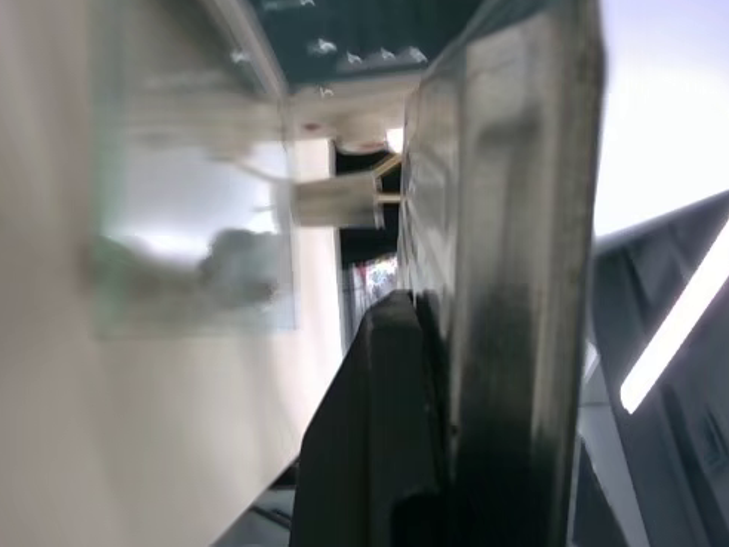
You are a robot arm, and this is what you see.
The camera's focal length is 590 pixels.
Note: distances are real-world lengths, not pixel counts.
what is distance between the spot at pixel <91, 264> and the spot at pixel <268, 85>
No need to be exact. -> 20 cm
what is distance between the spot at pixel <73, 254> and the spot at pixel <214, 21>
No need to be exact. -> 15 cm
what is distance between the spot at pixel <65, 248> and the spot at pixel <344, 368>
No need to be exact. -> 13 cm
The spot at pixel <268, 85> is how far from the camera? No need to be exact. -> 35 cm
